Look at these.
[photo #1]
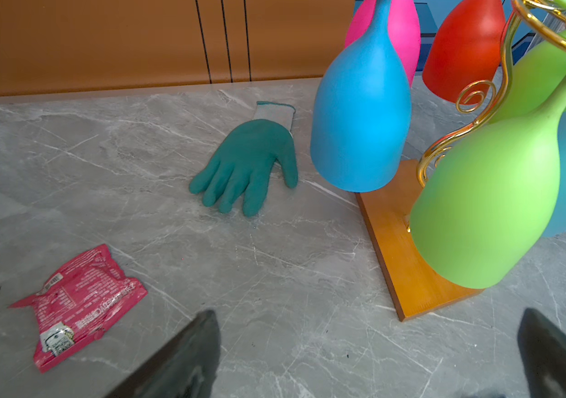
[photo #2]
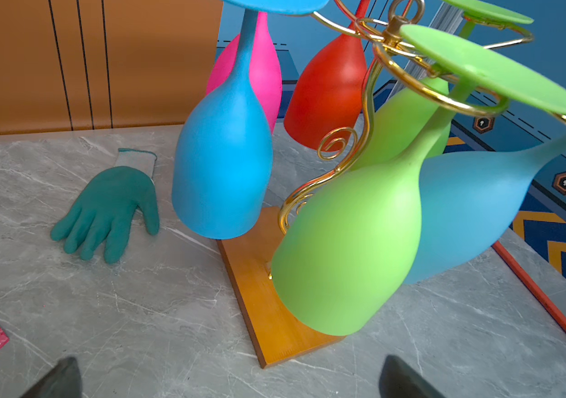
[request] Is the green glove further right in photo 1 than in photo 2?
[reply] Yes.
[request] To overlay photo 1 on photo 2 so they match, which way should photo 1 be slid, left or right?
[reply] Left.
